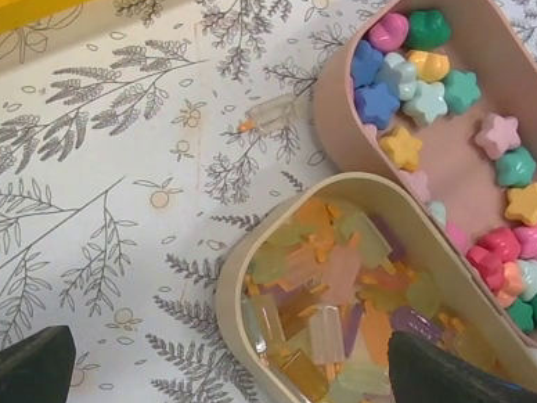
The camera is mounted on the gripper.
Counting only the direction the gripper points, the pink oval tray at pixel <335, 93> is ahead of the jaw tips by 13.5cm.
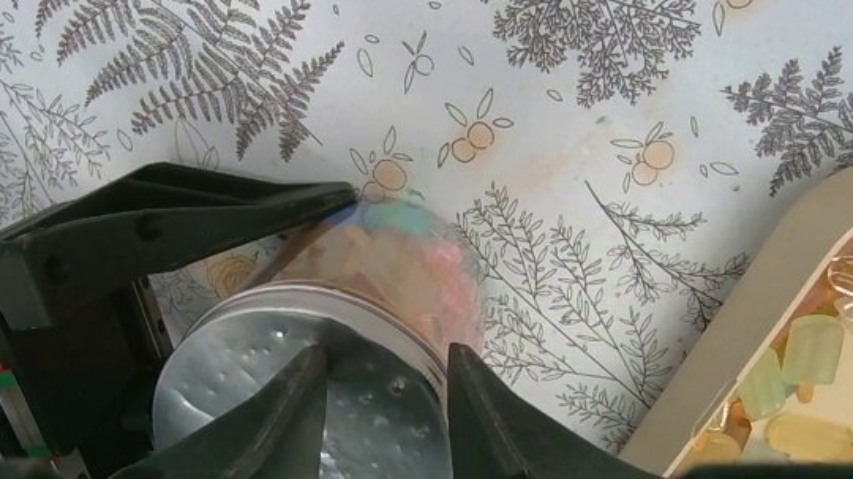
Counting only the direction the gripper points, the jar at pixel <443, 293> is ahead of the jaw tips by 4.6cm.
